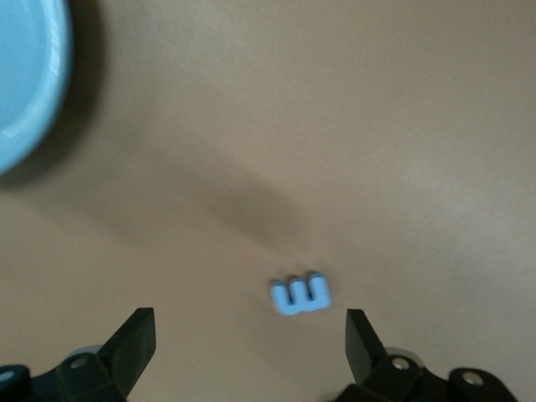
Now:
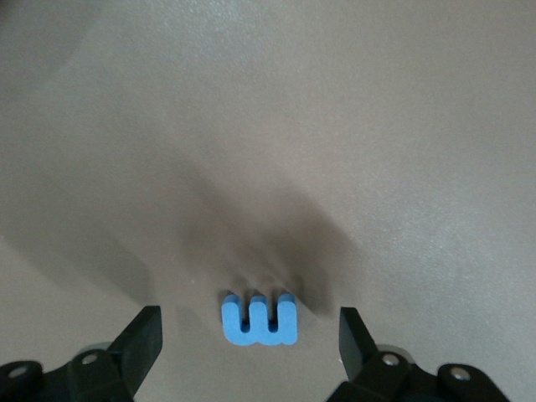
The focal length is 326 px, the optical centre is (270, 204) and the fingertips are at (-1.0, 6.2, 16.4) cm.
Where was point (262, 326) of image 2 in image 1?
[302, 298]
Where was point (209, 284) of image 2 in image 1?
[259, 275]
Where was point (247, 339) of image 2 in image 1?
[293, 309]
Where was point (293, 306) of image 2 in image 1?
[323, 280]
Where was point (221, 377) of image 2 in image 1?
[279, 341]
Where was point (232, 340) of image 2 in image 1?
[282, 312]
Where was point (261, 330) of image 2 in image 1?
[302, 301]
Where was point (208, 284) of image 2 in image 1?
[258, 275]
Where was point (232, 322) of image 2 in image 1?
[279, 299]
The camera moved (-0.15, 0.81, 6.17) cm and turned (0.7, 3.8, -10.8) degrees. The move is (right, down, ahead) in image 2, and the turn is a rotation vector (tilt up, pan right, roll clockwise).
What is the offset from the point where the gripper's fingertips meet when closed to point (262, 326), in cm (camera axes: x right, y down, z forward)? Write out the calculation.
Match in image 1: (302, 298)
Lens distortion: small
With the camera's turn undone = (302, 298) rotated by (-0.7, -3.8, 10.8) degrees = (262, 304)
Parallax in y = 304 - 326 = -22 px
Pixels from centre = 304 - 204 = 100 px
Depth = (focal length * move down - pixels from centre * move ahead) / parallax = (326 * 0.81 - 100 * 6.17) / (-22) = (264.06 - 617) / (-22) = -352.94 / (-22) = 16.0 cm
Right of the camera = (x - centre x) * depth / focal length = (262 - 270) * 16.0 / 326 = -0.4 cm
Down from the camera = (y - centre y) * depth / focal length = (326 - 204) * 16.0 / 326 = 6.0 cm
Offset = (right, down, depth) - fingertips = (-0.4, 6.0, 16.0) - (-1.0, 6.2, 16.4) = (0.6, -0.2, -0.4) cm
Between the fingers? yes
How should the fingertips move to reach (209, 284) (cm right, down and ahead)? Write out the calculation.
Match in image 1: (259, 275)
Lens distortion: small
With the camera's turn undone = (259, 275) rotated by (-0.7, -3.8, 10.8) degrees = (224, 274)
Parallax in x = 224 - 209 = 15 px
Pixels from centre = 224 - 270 = -46 px
Depth = (focal length * move right - pixels from centre * move ahead) / parallax = (326 * (-0.15) - (-46) * 6.17) / 15 = (-48.9 - (-283.82)) / 15 = 234.92 / 15 = 15.7 cm
Right of the camera = (x - centre x) * depth / focal length = (209 - 270) * 15.7 / 326 = -2.9 cm
Down from the camera = (y - centre y) * depth / focal length = (284 - 204) * 15.7 / 326 = 3.9 cm
Offset = (right, down, depth) - fingertips = (-2.9, 3.9, 15.7) - (-1.0, 6.2, 16.4) = (-1.9, -2.3, -0.7) cm
Between the fingers? no
